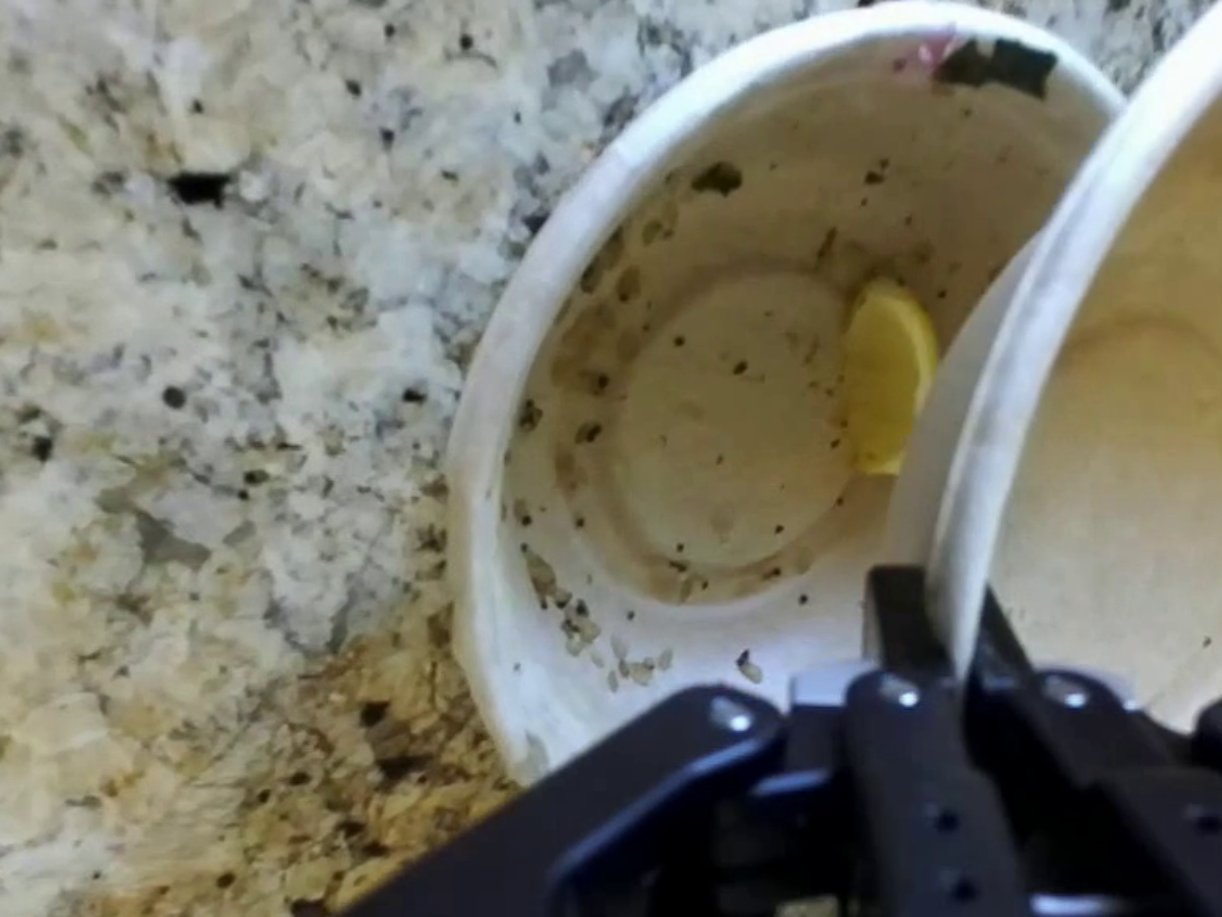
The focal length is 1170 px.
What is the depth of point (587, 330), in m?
0.273
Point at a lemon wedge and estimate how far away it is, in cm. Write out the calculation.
Location: (887, 376)
Edge pixels: (890, 280), (890, 476)
Size in the image = 476 - 280 = 196 px
True size ≈ 5.4 cm
Distance = focal length * true size / size in the image = 1170 * 5.4 / 196 = 32.2 cm
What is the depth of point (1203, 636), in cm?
25.0
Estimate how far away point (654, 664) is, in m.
0.312
